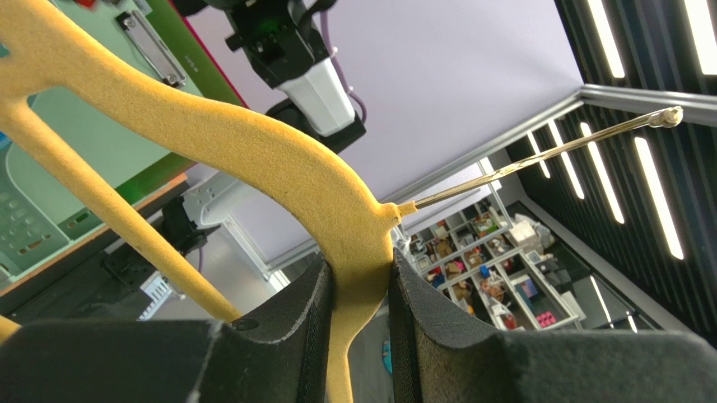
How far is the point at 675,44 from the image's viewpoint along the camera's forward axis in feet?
7.21

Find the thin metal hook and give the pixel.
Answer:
(547,155)

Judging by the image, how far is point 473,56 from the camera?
0.83m

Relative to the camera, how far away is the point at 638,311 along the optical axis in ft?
12.79

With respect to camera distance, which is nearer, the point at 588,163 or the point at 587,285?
the point at 588,163

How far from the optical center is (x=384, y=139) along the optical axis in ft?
2.93

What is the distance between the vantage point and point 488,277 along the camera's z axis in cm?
511.5

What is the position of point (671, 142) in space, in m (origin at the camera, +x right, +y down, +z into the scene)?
(2.429, -0.495, 2.837)

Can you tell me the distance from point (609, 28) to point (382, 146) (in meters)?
2.45

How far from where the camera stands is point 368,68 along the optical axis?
0.83 metres

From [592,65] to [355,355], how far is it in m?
3.10

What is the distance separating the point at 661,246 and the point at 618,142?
108.9 cm

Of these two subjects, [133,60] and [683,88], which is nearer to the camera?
[133,60]

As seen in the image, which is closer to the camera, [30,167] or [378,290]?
[378,290]

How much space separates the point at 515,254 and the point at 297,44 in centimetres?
529.9

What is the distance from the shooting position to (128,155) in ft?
1.52

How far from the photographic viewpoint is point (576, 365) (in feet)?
0.10

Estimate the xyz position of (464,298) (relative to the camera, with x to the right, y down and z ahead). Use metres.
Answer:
(1.444, 1.338, 5.218)
